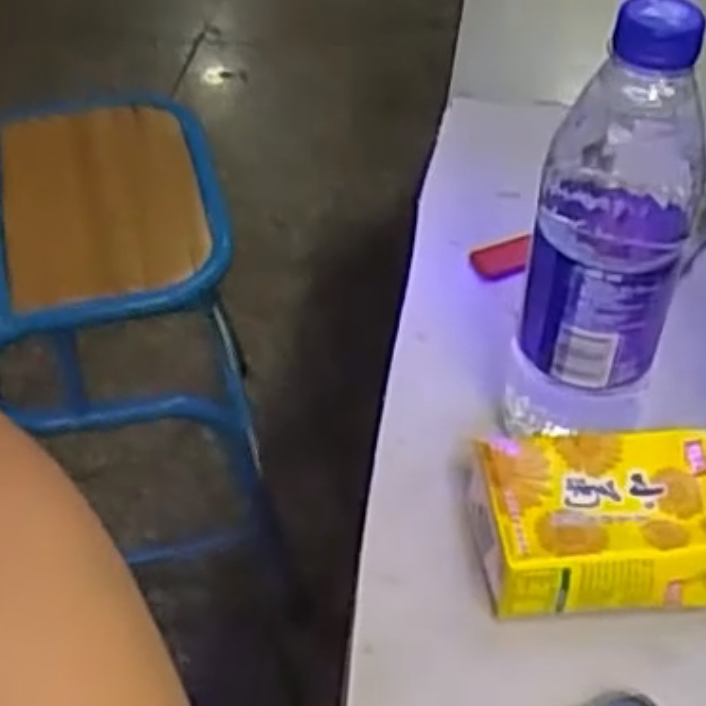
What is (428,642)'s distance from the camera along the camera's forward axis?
0.48 m

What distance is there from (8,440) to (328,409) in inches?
44.27

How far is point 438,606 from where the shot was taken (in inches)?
19.26

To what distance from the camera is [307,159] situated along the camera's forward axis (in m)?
1.90

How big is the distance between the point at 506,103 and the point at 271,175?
1143 mm

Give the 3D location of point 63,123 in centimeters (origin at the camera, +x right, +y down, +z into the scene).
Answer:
(-30.2, -24.0, 115.7)

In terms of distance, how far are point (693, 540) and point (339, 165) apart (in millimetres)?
1466

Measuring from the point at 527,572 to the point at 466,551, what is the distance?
5.8 cm

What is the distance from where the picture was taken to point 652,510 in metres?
0.48

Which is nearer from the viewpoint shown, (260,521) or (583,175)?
(583,175)

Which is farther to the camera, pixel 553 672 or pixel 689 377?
pixel 689 377

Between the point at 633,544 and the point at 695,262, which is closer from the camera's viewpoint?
the point at 633,544

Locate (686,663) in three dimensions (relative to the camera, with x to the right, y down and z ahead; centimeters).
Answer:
(13.7, 12.6, 47.8)

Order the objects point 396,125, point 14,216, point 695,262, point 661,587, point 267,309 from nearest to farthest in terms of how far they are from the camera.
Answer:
1. point 661,587
2. point 695,262
3. point 14,216
4. point 267,309
5. point 396,125

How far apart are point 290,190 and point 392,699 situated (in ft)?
4.69

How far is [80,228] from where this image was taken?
1.17 m

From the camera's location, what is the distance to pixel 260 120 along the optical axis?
199.4 cm

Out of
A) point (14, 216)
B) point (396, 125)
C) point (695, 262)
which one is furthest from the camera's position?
point (396, 125)

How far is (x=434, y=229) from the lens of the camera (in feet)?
2.17

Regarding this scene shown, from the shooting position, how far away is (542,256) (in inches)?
18.59

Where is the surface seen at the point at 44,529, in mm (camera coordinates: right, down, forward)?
(-97, 54, 358)

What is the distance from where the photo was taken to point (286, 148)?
6.295ft

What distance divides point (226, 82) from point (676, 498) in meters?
1.76
